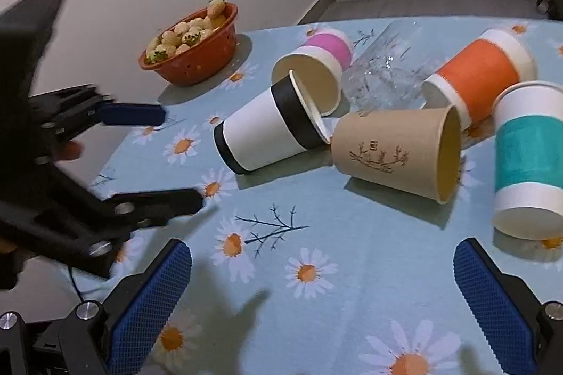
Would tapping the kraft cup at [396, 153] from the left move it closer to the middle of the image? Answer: No.
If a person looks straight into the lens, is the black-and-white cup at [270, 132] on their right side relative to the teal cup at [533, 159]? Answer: Yes.
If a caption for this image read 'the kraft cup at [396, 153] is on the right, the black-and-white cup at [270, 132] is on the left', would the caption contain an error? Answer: No.
